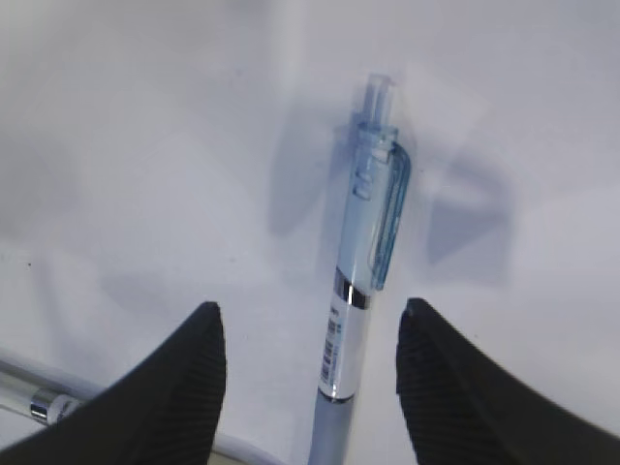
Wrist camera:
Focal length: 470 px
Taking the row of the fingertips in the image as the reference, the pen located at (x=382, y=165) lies above it.
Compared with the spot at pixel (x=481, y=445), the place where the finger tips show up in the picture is higher.
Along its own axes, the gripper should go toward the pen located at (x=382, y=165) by 2.1 cm right and 3.2 cm up.
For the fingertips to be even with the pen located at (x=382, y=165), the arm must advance 2.4 cm.
